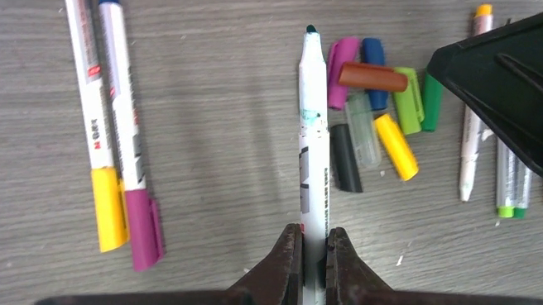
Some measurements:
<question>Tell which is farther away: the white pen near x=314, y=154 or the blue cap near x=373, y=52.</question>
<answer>The blue cap.</answer>
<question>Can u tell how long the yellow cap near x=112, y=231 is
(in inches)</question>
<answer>1.6 in.</answer>
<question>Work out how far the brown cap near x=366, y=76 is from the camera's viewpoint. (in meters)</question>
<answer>0.197 m.</answer>
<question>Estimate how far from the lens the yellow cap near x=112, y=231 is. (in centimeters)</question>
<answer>17.7 cm.</answer>
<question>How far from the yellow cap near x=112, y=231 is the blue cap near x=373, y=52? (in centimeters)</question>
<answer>17.2 cm.</answer>
